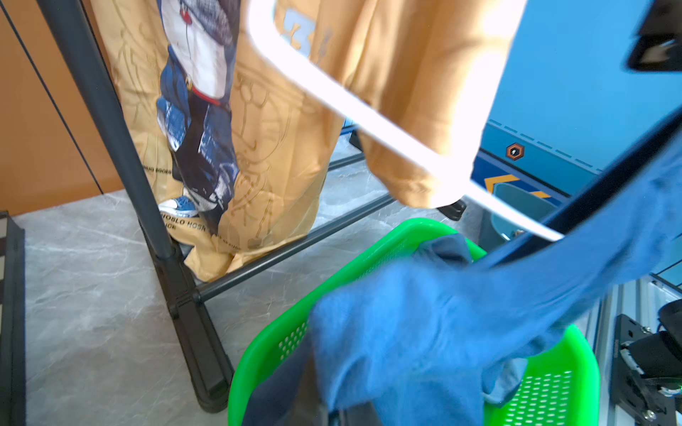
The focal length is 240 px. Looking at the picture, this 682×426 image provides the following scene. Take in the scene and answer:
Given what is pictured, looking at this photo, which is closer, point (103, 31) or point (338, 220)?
point (103, 31)

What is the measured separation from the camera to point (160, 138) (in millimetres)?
359

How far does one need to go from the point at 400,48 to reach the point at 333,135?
85mm

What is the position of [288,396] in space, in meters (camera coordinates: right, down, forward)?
(-0.026, 0.102, 0.139)

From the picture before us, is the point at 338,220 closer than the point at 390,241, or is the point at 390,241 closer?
the point at 390,241

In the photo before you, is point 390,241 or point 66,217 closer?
point 390,241

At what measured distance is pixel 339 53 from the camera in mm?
170

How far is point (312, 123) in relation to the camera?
0.701 feet

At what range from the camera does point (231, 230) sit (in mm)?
326

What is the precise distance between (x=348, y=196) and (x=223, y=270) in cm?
30.8

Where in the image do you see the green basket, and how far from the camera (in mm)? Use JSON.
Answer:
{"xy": [265, 350], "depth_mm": 225}

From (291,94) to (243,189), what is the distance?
0.410 feet

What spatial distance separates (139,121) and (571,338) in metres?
0.627

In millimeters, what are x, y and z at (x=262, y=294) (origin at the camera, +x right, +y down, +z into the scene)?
(-108, 120, 360)

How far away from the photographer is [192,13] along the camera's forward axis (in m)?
0.239

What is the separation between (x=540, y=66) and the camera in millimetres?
592

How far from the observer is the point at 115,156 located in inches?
8.96

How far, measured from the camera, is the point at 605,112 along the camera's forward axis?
53.6 centimetres
